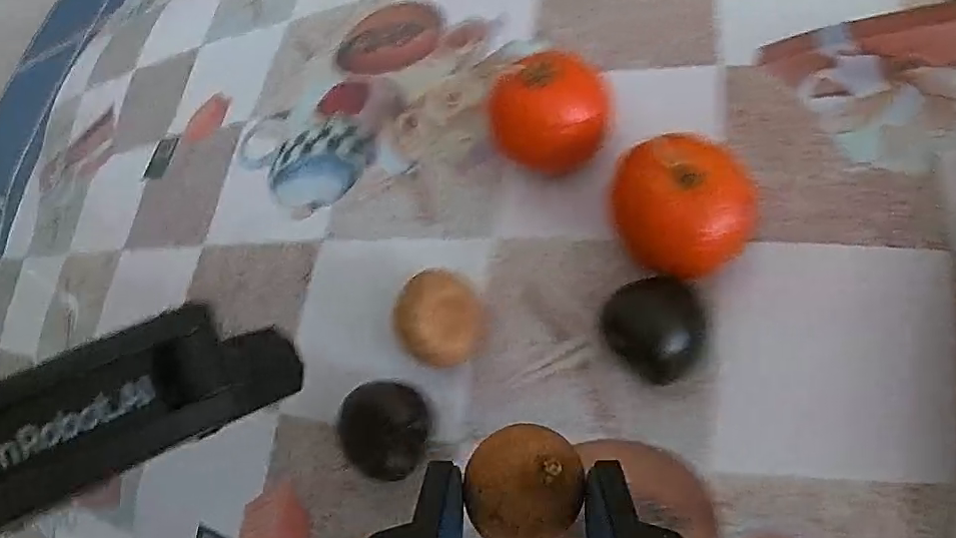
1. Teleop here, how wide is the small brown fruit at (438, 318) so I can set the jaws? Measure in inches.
0.9 inches
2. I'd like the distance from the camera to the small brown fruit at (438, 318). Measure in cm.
15.6 centimetres
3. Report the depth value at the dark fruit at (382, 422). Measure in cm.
15.2 centimetres
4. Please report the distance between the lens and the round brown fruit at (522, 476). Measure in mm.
115 millimetres
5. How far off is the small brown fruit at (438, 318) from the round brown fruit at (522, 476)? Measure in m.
0.055 metres
